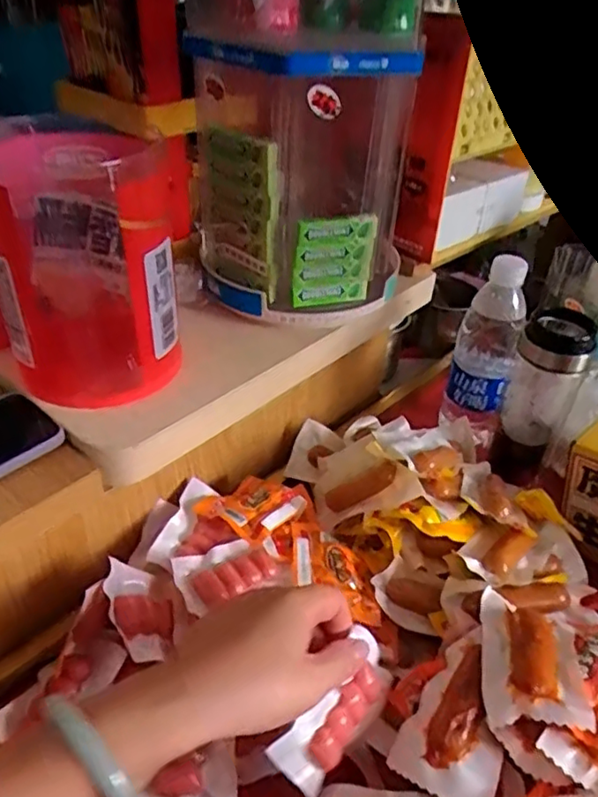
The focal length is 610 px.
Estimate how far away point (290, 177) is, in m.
0.51
